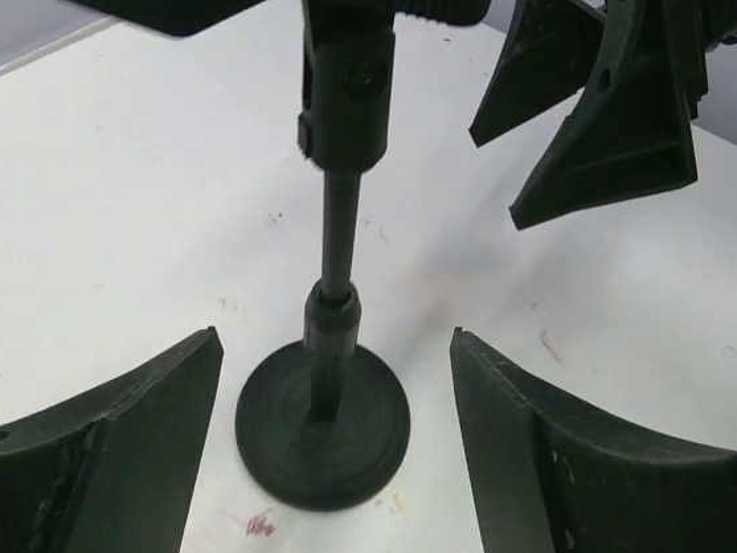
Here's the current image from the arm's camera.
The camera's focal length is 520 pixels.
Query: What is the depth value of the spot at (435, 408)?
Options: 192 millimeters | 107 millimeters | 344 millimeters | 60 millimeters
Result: 344 millimeters
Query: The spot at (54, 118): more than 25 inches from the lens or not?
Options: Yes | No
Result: No
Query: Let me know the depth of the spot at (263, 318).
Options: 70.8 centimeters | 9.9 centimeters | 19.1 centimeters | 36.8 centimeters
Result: 36.8 centimeters
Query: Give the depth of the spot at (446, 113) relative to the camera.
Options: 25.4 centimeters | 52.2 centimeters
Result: 52.2 centimeters
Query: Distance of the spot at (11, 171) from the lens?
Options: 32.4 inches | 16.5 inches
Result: 16.5 inches
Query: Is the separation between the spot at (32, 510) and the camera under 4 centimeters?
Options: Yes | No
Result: No
